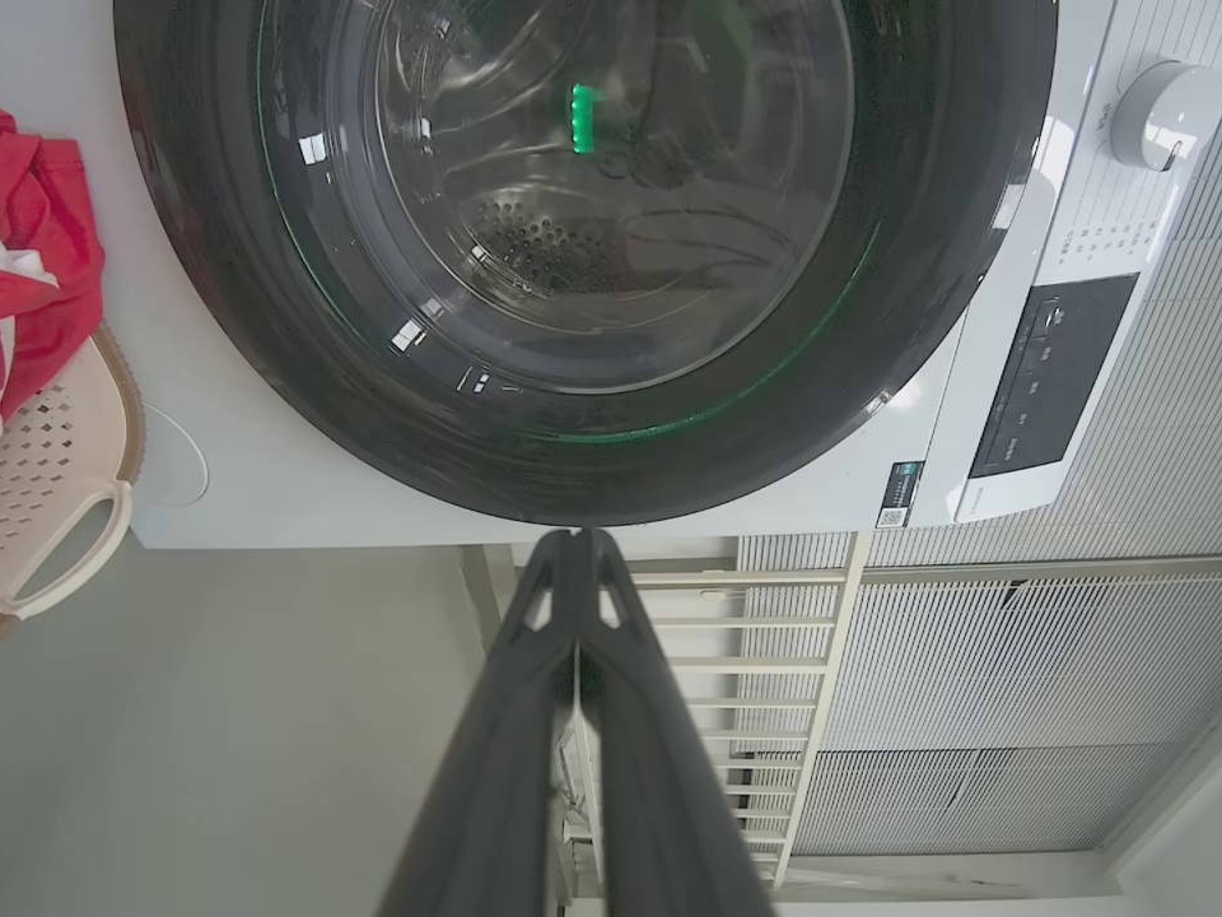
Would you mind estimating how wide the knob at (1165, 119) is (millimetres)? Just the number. 54
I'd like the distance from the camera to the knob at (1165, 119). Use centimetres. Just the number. 32.4
